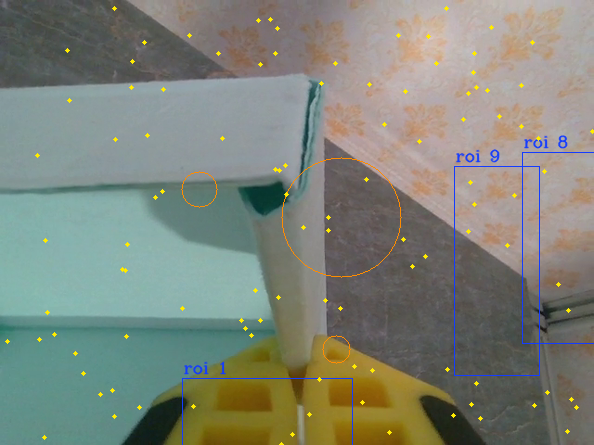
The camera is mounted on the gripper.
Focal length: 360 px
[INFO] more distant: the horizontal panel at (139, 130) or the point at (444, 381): the point at (444, 381)
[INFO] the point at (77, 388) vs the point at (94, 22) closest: the point at (77, 388)
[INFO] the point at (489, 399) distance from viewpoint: 0.416 m
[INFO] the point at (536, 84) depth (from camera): 0.358 m
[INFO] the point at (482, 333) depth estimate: 0.461 m
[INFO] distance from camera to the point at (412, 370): 0.374 m
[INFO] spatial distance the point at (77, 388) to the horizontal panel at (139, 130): 0.149 m
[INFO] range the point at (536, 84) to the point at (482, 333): 0.299 m
